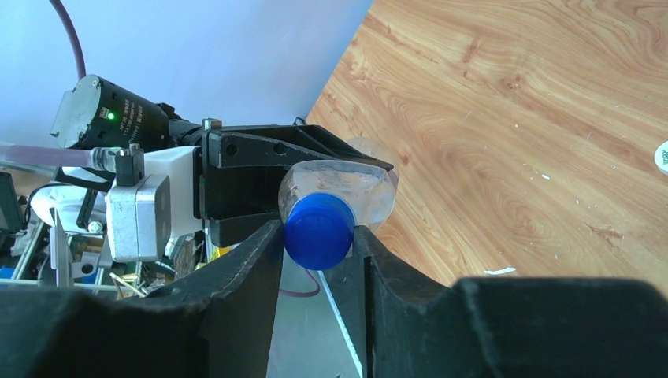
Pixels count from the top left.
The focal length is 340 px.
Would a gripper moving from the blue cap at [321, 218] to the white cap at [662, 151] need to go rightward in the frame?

Yes

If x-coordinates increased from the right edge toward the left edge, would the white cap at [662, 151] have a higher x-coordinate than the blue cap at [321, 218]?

No

